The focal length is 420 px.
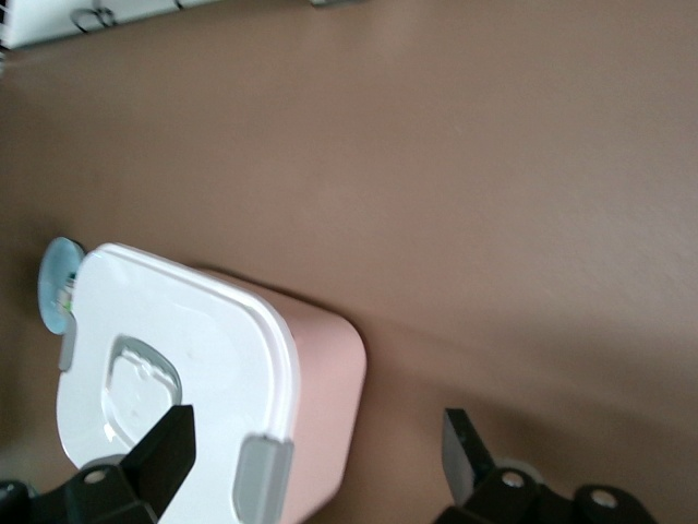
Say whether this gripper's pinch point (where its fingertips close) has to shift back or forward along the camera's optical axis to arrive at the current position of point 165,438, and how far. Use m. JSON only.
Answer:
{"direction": "back", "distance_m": 0.039}

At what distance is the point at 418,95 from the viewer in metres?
0.409

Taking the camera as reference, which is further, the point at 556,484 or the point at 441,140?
the point at 441,140

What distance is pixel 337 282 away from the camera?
1.475ft

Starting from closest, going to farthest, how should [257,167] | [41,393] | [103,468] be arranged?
1. [103,468]
2. [257,167]
3. [41,393]

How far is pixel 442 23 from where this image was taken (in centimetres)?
39.9

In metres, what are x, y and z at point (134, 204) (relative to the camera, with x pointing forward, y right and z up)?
(0.699, -0.362, 0.099)

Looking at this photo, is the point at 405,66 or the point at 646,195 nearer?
the point at 646,195

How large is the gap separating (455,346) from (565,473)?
12.4 centimetres

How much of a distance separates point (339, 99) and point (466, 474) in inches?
16.63

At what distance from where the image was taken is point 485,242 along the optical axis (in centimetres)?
36.2

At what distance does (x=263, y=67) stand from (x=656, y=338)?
20.11 inches

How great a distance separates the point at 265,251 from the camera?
514mm

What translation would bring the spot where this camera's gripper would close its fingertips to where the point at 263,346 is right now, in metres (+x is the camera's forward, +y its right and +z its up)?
(0.129, -0.051, 0.002)

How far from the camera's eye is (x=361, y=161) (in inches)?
17.41

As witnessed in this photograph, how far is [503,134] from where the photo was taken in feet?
1.179

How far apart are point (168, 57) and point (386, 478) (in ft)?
2.237

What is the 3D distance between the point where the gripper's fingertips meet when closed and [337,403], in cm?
21.5

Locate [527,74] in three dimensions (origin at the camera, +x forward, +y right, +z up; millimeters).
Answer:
(351, 147, 159)

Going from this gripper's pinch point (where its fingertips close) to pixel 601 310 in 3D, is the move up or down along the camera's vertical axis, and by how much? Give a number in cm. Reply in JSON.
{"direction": "up", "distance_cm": 2.5}

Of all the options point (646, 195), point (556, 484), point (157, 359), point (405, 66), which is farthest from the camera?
point (405, 66)

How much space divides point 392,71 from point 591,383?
337 millimetres

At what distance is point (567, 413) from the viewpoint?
31.9 cm

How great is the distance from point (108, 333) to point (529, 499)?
42.8 centimetres

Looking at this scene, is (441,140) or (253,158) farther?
(253,158)

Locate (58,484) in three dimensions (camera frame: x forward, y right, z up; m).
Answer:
(0.796, -0.559, -0.419)

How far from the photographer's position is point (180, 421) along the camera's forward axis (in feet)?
0.452
